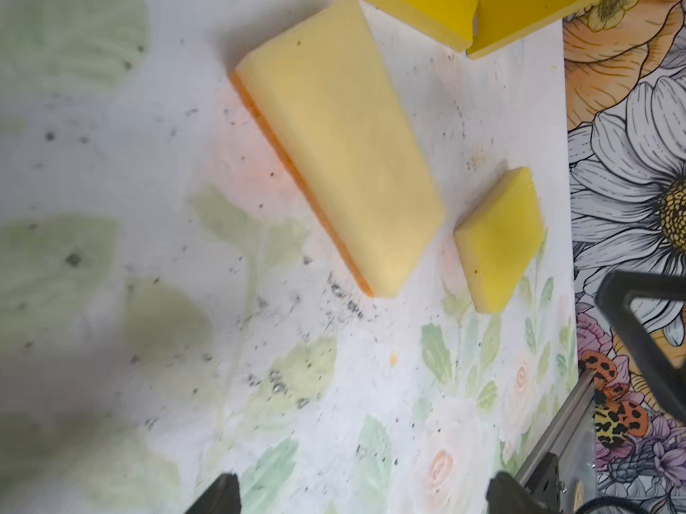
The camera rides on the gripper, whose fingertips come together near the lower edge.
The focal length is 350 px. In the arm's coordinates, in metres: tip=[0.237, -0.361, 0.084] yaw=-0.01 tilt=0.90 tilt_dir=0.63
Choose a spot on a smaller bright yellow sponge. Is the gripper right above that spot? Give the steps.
Smaller bright yellow sponge: at (500, 239)
Spot straight below the gripper: (237, 431)
Error right in the image ~ 0.202 m
Error up in the image ~ 0.096 m
Image right, in the arm's axes = (cos(yaw), sin(yaw)) = (cos(-0.01), sin(-0.01)) = (1.000, -0.010)
Image up, in the arm's axes = (-sin(yaw), cos(yaw)) = (0.010, 1.000)
Move = error right * image right + error up * image up = 0.202 * (1.000, -0.010) + 0.096 * (0.010, 1.000) = (0.203, 0.094) m
Goal = tip + move = (0.237, -0.361) + (0.203, 0.094) = (0.440, -0.267) m
Distance to move = sqrt(0.203**2 + 0.094**2) = 0.224 m
Lined up (within 0.02 m)? 0.224 >= 0.02, so no
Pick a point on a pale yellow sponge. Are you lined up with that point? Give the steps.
Pale yellow sponge: at (339, 149)
Spot straight below the gripper: (237, 431)
Error right in the image ~ 0.036 m
Error up in the image ~ 0.112 m
Image right, in the arm's axes = (cos(yaw), sin(yaw)) = (cos(-0.01), sin(-0.01)) = (1.000, -0.010)
Image up, in the arm's axes = (-sin(yaw), cos(yaw)) = (0.010, 1.000)
Move = error right * image right + error up * image up = 0.036 * (1.000, -0.010) + 0.112 * (0.010, 1.000) = (0.037, 0.112) m
Goal = tip + move = (0.237, -0.361) + (0.037, 0.112) = (0.274, -0.249) m
Distance to move = sqrt(0.037**2 + 0.112**2) = 0.118 m
Lined up (within 0.02 m)? 0.118 >= 0.02, so no
